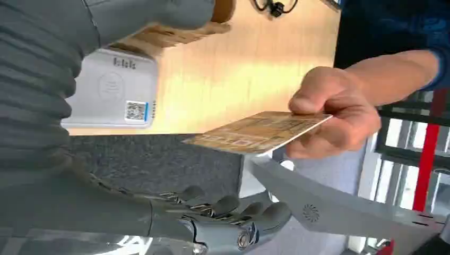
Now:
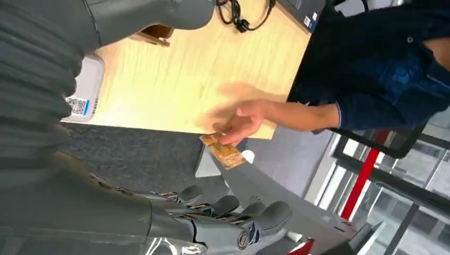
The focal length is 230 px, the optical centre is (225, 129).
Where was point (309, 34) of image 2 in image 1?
[339, 11]
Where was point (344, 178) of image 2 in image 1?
[393, 173]
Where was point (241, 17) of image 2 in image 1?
[275, 1]
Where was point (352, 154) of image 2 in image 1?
[395, 144]
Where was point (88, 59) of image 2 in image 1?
[142, 59]
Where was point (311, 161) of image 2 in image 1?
[353, 160]
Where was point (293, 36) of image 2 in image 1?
[324, 16]
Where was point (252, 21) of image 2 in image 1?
[285, 3]
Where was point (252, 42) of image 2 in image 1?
[288, 27]
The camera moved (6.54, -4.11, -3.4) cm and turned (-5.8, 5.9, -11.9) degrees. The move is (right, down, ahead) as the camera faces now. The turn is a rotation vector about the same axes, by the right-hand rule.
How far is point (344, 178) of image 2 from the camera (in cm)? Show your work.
In image 1: (393, 173)
Lens distortion: small
With the camera's turn undone = (393, 173) rotated by (5.8, -5.9, 11.9) degrees = (347, 176)
Disparity in x = 347 − 344 = 3 px, too small to triangulate
Depth by eye ≈ 378.0 cm
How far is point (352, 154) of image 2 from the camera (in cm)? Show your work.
In image 1: (395, 144)
Lens distortion: small
With the camera's turn undone = (395, 144) rotated by (5.8, -5.9, 11.9) degrees = (356, 150)
Disparity in x = 356 − 352 = 4 px, too small to triangulate
Depth by eye ≈ 352.6 cm
